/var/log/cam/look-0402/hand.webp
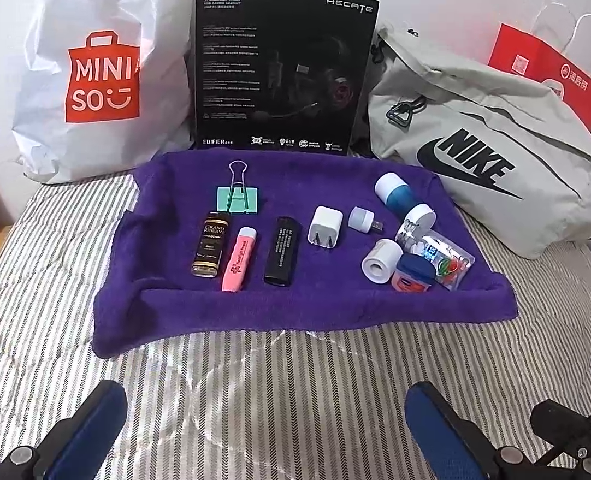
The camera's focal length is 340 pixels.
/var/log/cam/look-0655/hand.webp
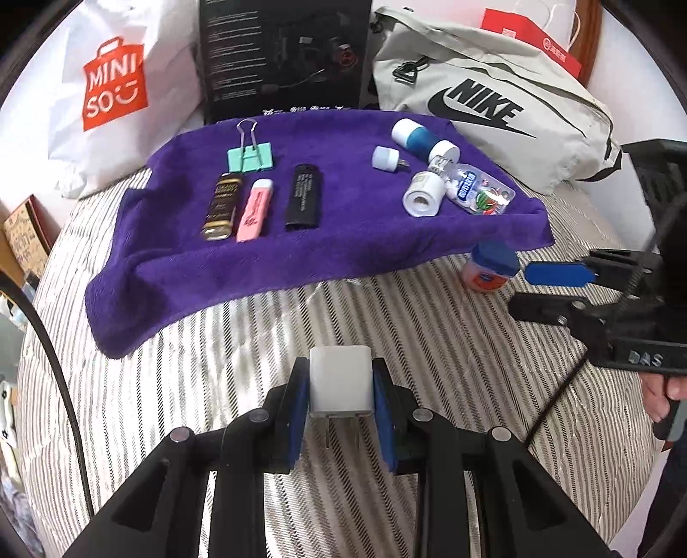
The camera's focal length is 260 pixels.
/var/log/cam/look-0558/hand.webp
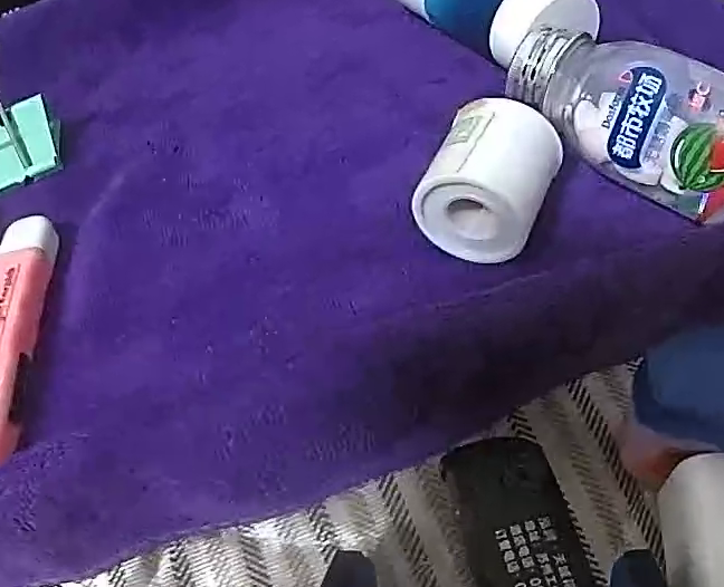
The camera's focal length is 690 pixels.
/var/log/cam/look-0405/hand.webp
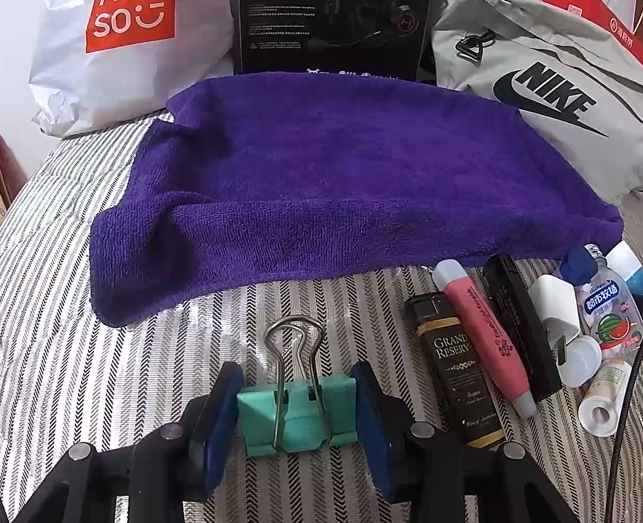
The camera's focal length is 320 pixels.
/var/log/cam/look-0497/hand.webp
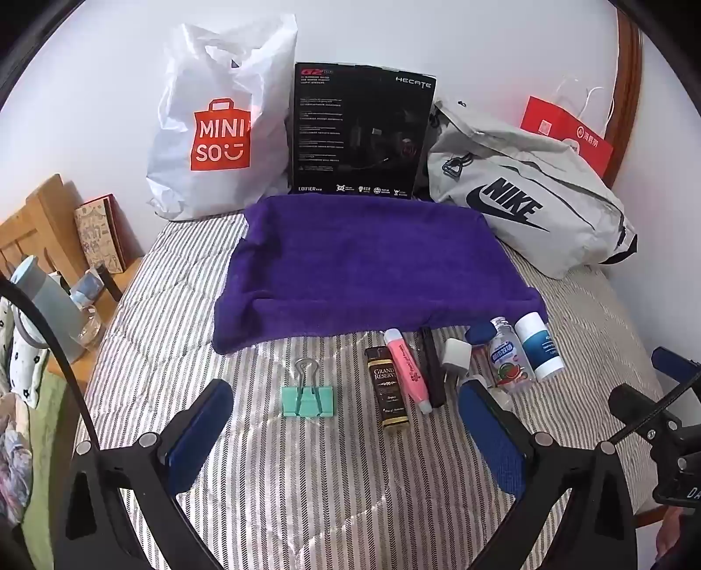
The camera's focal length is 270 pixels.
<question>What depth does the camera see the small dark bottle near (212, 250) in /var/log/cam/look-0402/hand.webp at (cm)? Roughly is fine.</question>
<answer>29 cm.</answer>
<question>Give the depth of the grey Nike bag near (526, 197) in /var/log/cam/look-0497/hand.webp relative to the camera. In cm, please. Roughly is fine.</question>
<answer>32 cm.</answer>
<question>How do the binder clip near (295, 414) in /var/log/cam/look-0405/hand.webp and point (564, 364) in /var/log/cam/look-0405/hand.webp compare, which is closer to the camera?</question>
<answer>The binder clip near (295, 414) in /var/log/cam/look-0405/hand.webp.</answer>
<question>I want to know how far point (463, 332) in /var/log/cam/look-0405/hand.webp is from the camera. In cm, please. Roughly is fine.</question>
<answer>13 cm.</answer>
